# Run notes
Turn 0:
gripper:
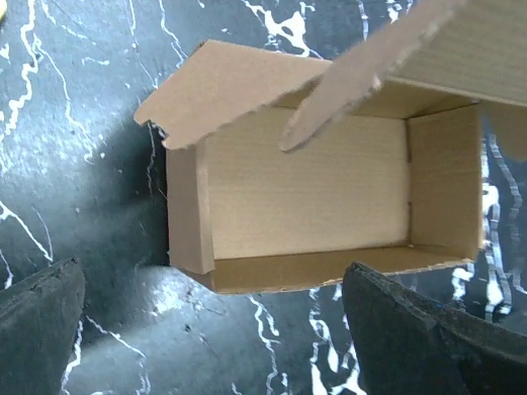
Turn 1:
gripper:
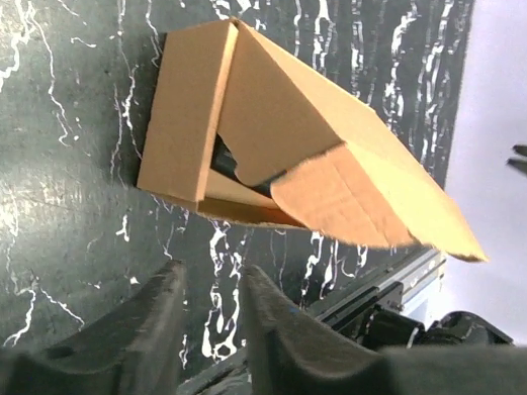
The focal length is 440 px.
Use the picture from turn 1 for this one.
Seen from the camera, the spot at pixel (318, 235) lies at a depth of 43cm.
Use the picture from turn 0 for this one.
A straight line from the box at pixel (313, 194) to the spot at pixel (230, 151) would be 6cm long.
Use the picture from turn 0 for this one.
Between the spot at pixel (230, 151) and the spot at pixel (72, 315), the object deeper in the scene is the spot at pixel (230, 151).
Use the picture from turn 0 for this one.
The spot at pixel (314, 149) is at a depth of 27cm.
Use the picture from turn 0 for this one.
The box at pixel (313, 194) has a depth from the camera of 27cm.
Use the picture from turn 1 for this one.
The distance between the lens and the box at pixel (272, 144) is 20cm.
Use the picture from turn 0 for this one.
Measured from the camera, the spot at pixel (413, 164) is 30cm away.
